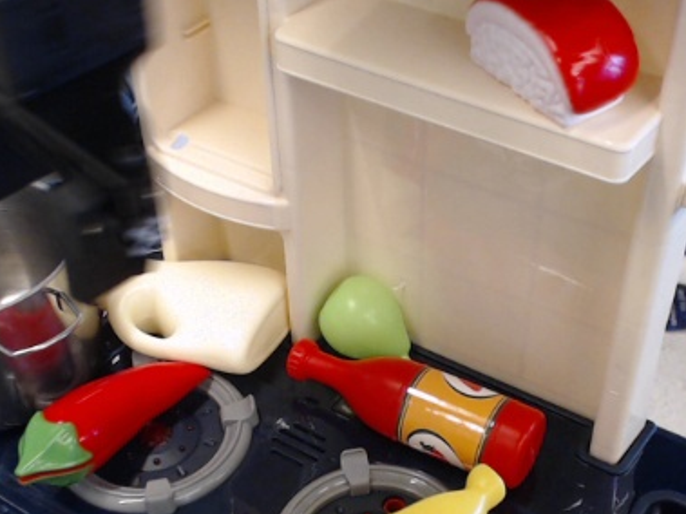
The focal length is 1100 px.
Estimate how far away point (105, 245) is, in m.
0.320
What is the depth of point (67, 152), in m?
0.279
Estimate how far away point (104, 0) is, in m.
0.283
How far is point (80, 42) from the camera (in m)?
0.286
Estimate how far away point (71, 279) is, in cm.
31.9
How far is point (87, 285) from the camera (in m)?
0.317
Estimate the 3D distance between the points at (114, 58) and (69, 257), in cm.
5.5
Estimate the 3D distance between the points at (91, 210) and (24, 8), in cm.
5.2
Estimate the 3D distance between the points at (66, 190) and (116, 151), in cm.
2.1
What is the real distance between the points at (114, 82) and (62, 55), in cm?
1.5
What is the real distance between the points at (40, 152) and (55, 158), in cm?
0.5
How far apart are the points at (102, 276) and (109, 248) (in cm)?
1.0
